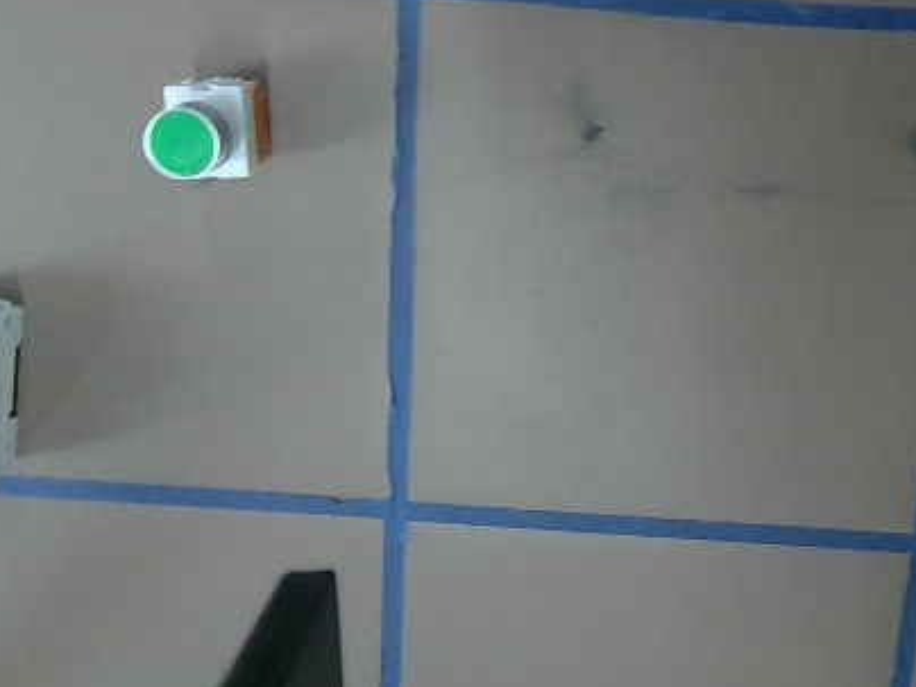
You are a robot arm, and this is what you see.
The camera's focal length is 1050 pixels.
In the robot's view, is the button at <202, 137> narrower than 60 millimeters? -> yes
Picture the camera frozen in place: which way must the button at <202, 137> move to reach the horizontal centre of the image? -> right
